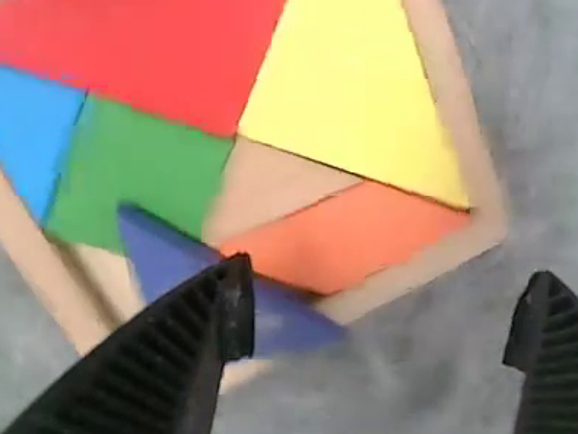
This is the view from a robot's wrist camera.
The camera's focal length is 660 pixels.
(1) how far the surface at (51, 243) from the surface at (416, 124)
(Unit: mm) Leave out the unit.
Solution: 96
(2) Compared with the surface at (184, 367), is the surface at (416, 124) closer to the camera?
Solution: No.
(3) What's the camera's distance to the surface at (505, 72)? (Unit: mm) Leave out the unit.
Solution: 178
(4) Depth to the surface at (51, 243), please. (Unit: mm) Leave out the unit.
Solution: 163
